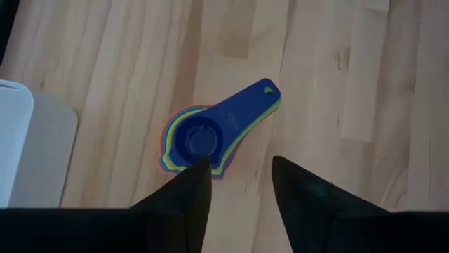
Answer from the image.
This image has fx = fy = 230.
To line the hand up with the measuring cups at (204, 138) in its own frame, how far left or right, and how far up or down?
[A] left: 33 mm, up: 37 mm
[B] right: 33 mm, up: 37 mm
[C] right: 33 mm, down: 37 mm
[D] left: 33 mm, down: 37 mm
[D] left: 33 mm, down: 37 mm
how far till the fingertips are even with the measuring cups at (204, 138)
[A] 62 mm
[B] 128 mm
[B] 128 mm
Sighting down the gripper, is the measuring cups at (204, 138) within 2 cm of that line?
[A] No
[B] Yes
[A] No
